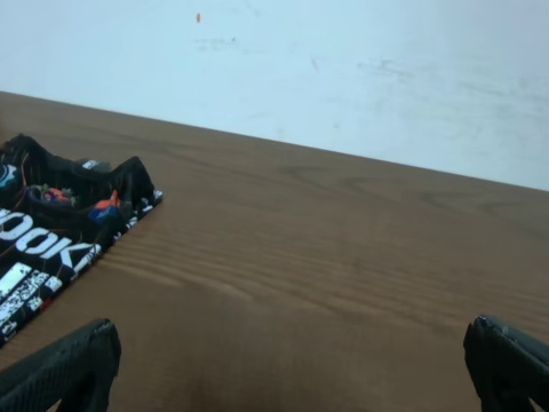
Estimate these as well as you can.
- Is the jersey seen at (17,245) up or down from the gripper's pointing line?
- Down.
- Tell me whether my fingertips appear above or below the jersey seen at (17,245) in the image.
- Below.
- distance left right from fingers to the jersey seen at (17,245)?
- Left 22.3 centimetres.
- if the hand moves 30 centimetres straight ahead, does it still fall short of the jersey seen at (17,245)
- No.
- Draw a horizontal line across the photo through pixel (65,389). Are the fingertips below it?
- No.
